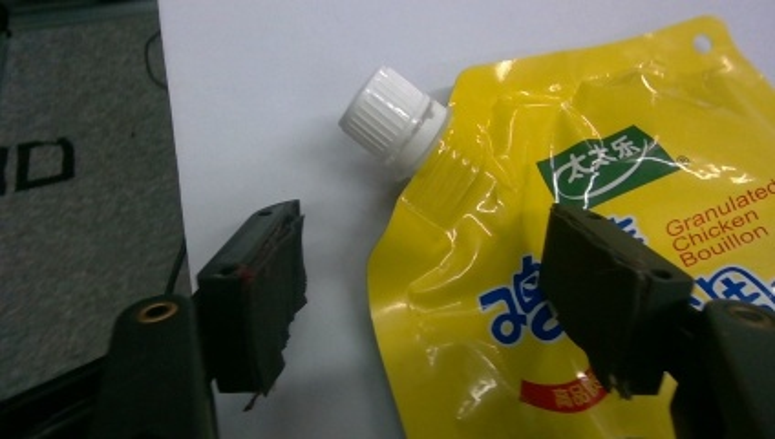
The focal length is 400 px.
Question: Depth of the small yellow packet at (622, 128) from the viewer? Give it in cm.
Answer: 10 cm.

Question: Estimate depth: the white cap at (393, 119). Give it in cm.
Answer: 10 cm.

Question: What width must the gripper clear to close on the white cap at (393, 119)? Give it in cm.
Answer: 2 cm.

